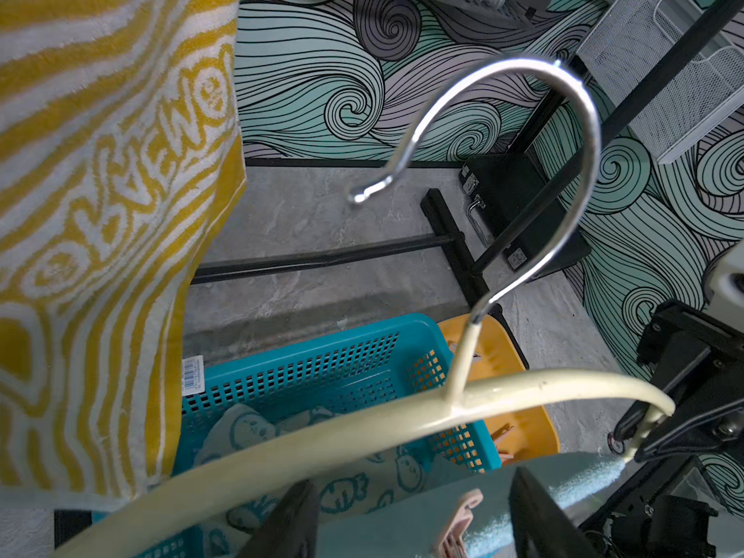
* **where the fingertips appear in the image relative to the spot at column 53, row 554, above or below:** above
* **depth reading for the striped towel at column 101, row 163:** 153 mm
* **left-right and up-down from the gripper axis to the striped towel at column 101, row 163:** left 149 mm; up 71 mm
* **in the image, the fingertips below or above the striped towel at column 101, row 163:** below
